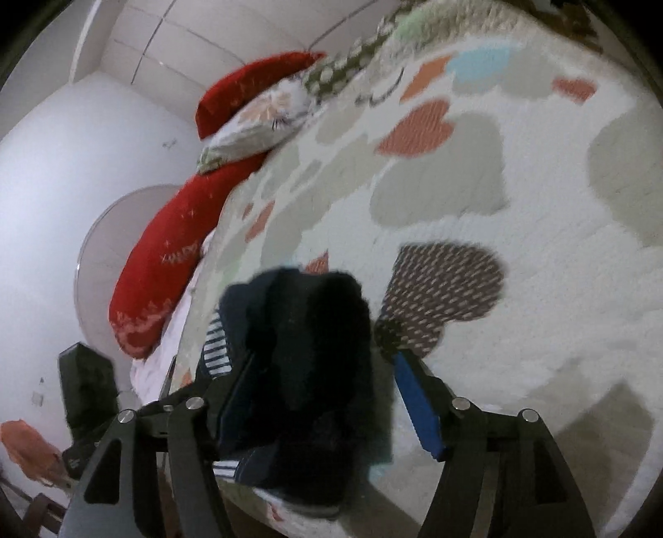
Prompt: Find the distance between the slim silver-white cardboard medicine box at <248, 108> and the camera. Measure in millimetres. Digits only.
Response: No slim silver-white cardboard medicine box visible

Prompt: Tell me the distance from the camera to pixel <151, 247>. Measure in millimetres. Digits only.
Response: 704

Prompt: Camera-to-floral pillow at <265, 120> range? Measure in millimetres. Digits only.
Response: 597

